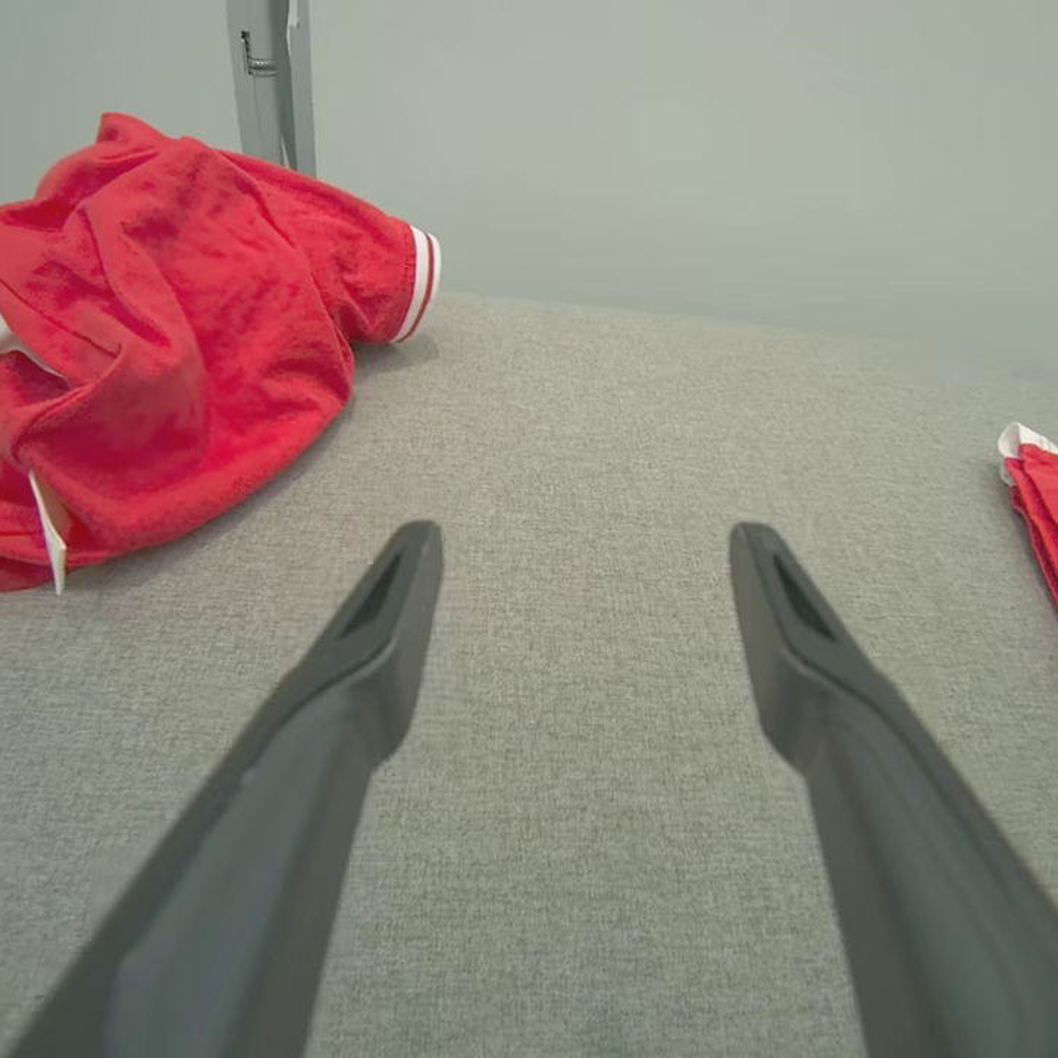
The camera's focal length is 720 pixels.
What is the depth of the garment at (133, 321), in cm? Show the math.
Real size ~ 13.9 cm
Edge pixels: (40, 186), (251, 491)
Size in pixels = sqrt((251 - 40)**2 + (491 - 186)**2) = 371 px
Depth = focal length * real size / size in pixels = 720 * 13.9 / 371 = 27.0 cm
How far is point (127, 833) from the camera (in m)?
0.181
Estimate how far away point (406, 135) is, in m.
0.653
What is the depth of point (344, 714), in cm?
7.4
